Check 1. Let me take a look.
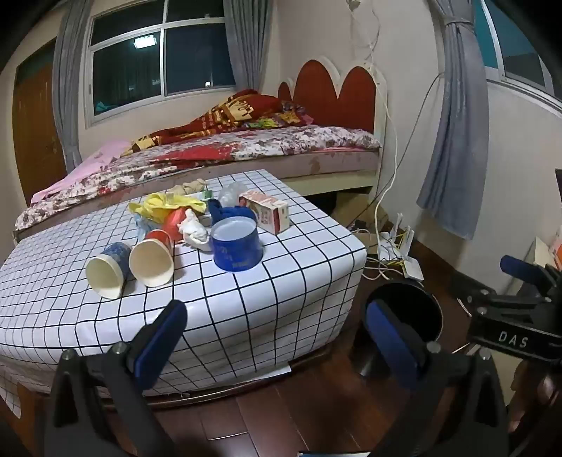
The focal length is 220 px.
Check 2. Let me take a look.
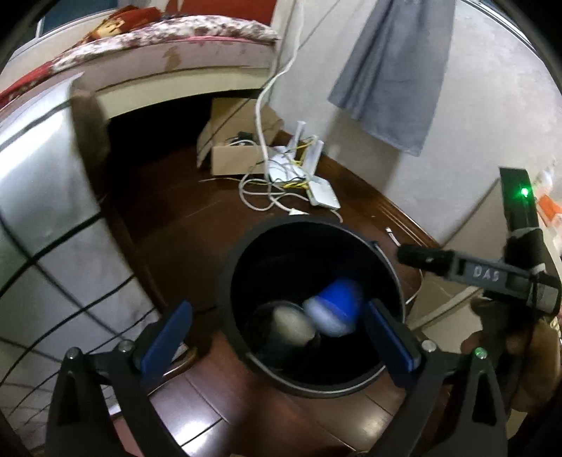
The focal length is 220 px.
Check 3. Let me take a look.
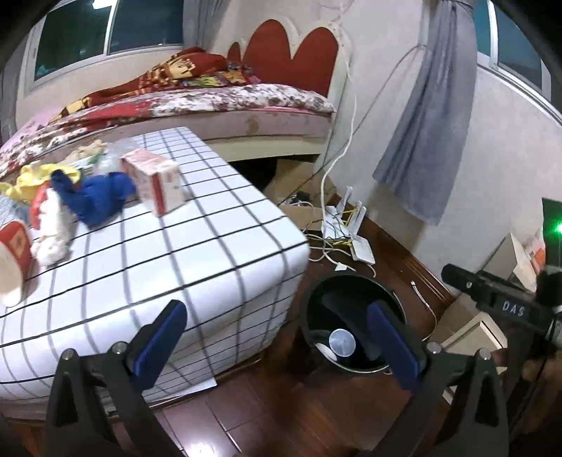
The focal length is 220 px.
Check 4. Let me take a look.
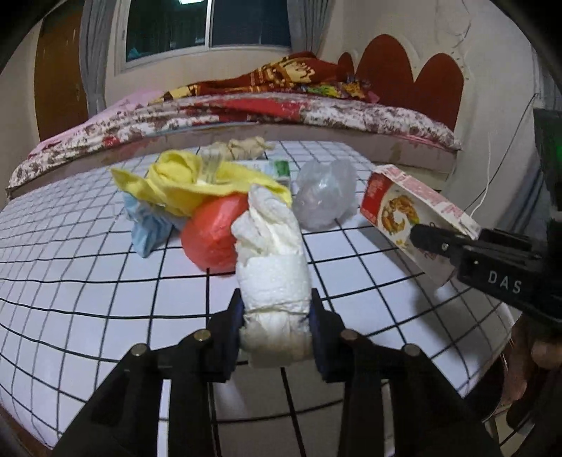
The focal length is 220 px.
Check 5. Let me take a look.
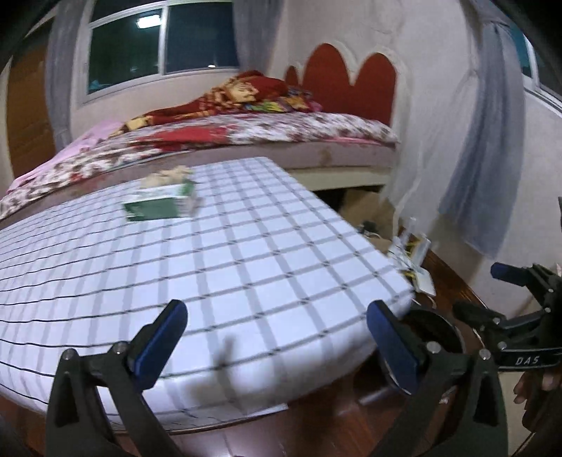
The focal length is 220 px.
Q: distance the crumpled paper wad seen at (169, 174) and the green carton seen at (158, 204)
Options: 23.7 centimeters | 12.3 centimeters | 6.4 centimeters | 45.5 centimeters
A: 12.3 centimeters
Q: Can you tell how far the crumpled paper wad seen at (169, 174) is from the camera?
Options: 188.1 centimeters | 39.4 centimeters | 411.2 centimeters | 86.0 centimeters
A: 39.4 centimeters
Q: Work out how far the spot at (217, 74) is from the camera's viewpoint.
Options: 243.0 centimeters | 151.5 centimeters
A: 151.5 centimeters
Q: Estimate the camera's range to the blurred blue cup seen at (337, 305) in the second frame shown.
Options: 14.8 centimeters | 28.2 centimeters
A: 28.2 centimeters
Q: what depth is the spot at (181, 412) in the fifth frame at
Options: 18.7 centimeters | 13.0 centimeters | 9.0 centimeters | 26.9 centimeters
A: 13.0 centimeters
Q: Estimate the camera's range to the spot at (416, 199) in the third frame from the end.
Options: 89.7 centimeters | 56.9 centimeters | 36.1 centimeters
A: 56.9 centimeters
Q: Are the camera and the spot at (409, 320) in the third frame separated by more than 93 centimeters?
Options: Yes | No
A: No
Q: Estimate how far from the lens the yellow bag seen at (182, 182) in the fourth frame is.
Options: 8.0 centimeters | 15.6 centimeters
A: 15.6 centimeters
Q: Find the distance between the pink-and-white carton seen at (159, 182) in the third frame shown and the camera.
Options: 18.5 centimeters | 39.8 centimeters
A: 18.5 centimeters
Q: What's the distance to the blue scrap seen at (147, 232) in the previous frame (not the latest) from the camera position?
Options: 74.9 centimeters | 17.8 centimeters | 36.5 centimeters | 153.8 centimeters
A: 17.8 centimeters
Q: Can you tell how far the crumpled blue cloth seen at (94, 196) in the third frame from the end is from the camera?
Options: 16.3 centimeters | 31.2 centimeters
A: 16.3 centimeters
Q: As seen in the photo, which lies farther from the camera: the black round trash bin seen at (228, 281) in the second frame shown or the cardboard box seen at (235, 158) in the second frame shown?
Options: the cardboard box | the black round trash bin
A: the cardboard box
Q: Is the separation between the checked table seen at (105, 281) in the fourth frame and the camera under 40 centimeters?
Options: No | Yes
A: Yes
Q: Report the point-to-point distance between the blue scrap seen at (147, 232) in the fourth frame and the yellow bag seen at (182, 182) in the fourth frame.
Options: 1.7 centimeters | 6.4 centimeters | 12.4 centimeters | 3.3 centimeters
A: 6.4 centimeters
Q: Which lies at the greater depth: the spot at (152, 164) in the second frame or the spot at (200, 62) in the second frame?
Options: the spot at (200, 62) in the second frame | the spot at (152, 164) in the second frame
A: the spot at (152, 164) in the second frame
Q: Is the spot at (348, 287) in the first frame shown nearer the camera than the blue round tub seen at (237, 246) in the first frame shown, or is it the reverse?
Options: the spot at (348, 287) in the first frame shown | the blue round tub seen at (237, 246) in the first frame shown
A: the blue round tub seen at (237, 246) in the first frame shown
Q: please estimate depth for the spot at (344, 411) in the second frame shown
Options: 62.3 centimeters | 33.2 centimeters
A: 33.2 centimeters
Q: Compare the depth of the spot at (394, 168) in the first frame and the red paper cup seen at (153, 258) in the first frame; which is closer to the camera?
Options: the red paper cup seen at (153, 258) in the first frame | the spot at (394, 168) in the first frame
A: the red paper cup seen at (153, 258) in the first frame
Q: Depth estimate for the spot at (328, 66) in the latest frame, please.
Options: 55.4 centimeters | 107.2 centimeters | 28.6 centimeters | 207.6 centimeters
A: 107.2 centimeters
